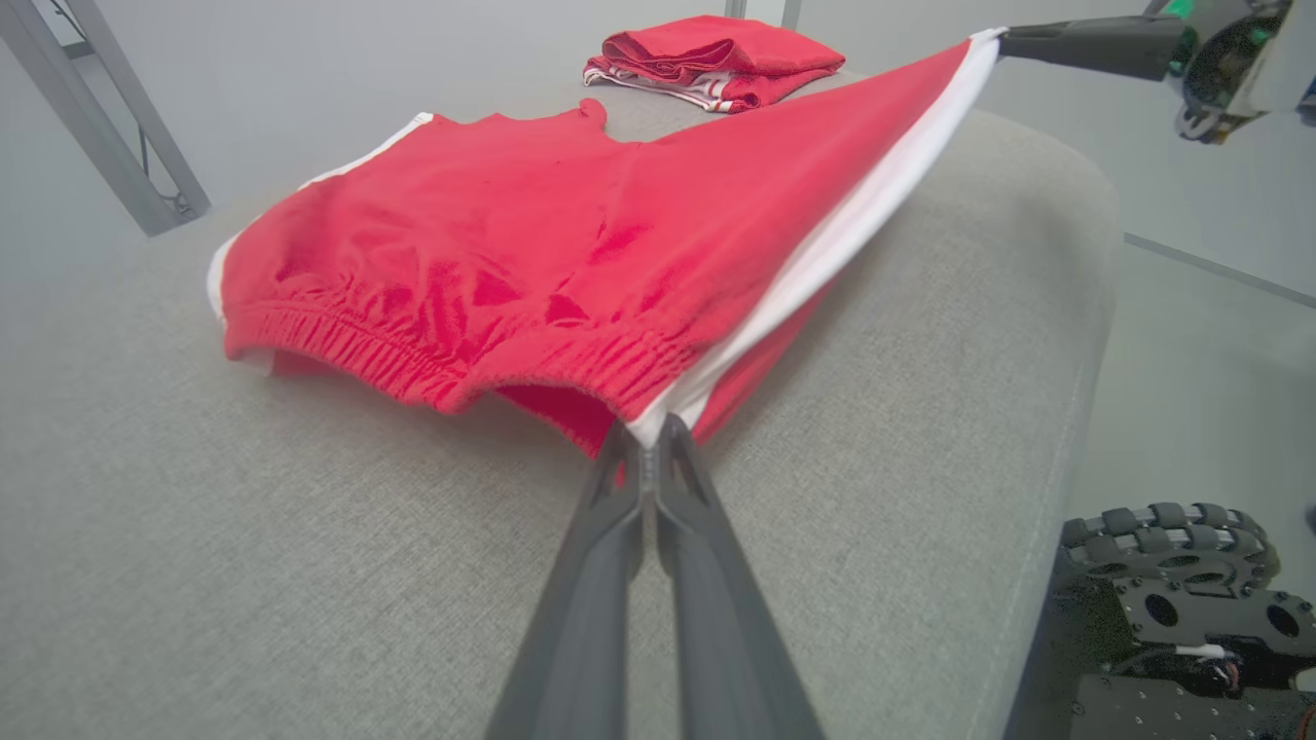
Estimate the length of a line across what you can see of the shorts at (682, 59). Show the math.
Real size ≈ 21.4 cm
Endpoints: (602, 51), (827, 76)
Size in the image = √((827 − 602)² + (76 − 51)²) = 226 px
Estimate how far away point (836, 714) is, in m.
0.140
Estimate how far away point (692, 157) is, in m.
0.289
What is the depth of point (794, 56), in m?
0.457
